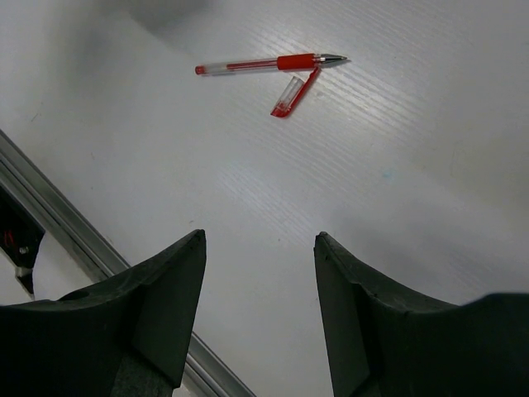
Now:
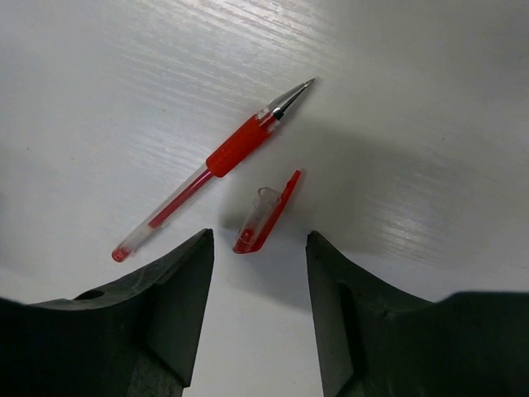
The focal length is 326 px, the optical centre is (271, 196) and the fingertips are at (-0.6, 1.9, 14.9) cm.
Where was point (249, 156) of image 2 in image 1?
[299, 70]
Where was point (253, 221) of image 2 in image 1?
[286, 99]
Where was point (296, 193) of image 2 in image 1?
[313, 82]
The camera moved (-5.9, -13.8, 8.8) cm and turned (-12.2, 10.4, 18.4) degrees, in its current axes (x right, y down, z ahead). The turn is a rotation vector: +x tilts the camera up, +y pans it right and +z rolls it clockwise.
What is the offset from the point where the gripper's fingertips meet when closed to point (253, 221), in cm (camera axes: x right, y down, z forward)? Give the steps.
In image 1: (286, 99)
Lens distortion: small
Corrected for the turn = (286, 99) rotated by (12.2, -10.4, -18.4) degrees = (179, 26)
Disparity in y = 26 - 221 = -195 px
Pixels from centre = 26 - 196 = -170 px
Depth = (focal length · move down - pixels from centre · move ahead) / disparity = (326 · (-13.8) - (-170) · 8.8) / (-195) = (-4498.8 - (-1496)) / (-195) = -3002.8 / (-195) = 15.4 cm
Right of the camera = (x - centre x) · depth / focal length = (253 - 271) · 15.4 / 326 = -0.9 cm
Down from the camera = (y - centre y) · depth / focal length = (221 - 196) · 15.4 / 326 = 1.2 cm
Offset = (right, down, depth) - fingertips = (-0.9, 1.2, 15.4) - (-0.6, 1.9, 14.9) = (-0.3, -0.7, 0.5) cm
Is that point where the fingertips would close? maybe
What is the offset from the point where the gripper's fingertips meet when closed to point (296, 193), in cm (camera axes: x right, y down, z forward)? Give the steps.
In image 1: (313, 82)
Lens distortion: small
Corrected for the turn = (313, 82) rotated by (12.2, -10.4, -18.4) degrees = (201, -2)
Disparity in y = -2 - 193 = -195 px
Pixels from centre = -2 - 196 = -198 px
Depth = (focal length · move down - pixels from centre · move ahead) / disparity = (326 · (-13.8) - (-198) · 8.8) / (-195) = (-4498.8 - (-1742.4)) / (-195) = -2756.4 / (-195) = 14.1 cm
Right of the camera = (x - centre x) · depth / focal length = (296 - 271) · 14.1 / 326 = 1.1 cm
Down from the camera = (y - centre y) · depth / focal length = (193 - 196) · 14.1 / 326 = -0.1 cm
Offset = (right, down, depth) - fingertips = (1.1, -0.1, 14.1) - (-0.6, 1.9, 14.9) = (1.7, -2.0, -0.8) cm
Is that point where the fingertips would close? no
